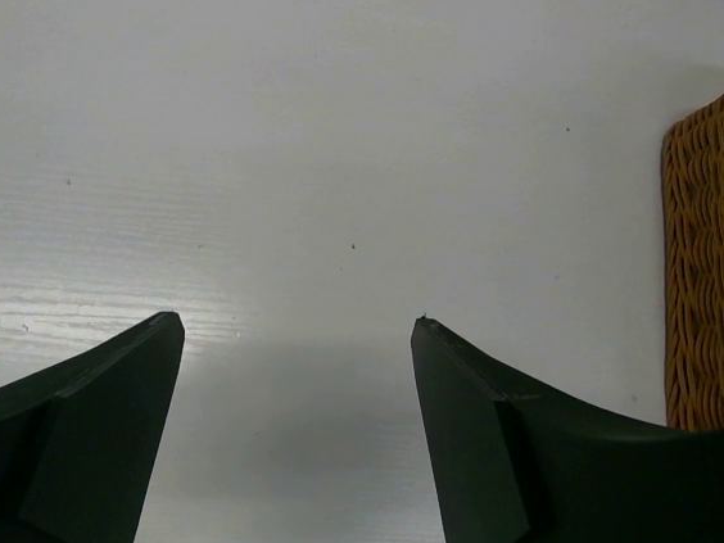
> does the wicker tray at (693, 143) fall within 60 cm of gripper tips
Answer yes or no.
Yes.
